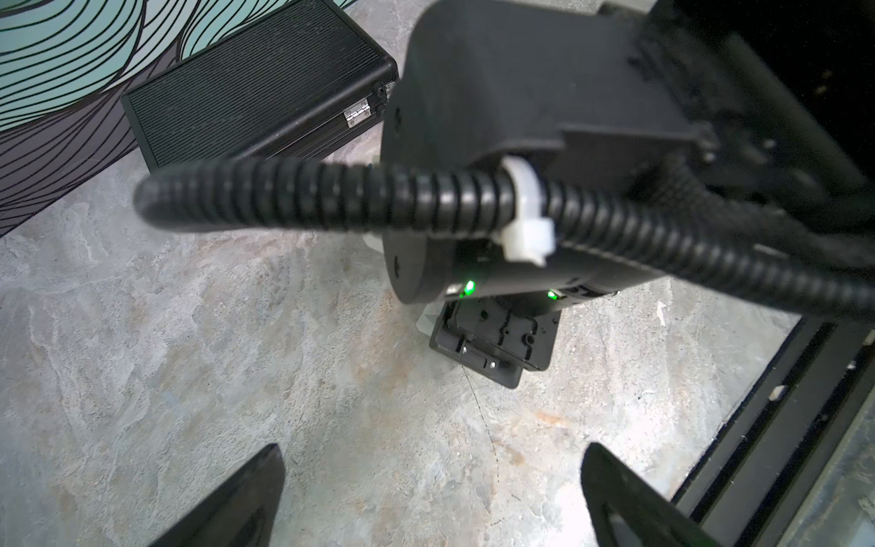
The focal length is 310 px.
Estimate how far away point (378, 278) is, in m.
0.329
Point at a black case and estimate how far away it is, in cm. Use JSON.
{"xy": [259, 95], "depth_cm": 36.0}
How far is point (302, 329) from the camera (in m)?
0.319
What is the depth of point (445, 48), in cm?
6.0
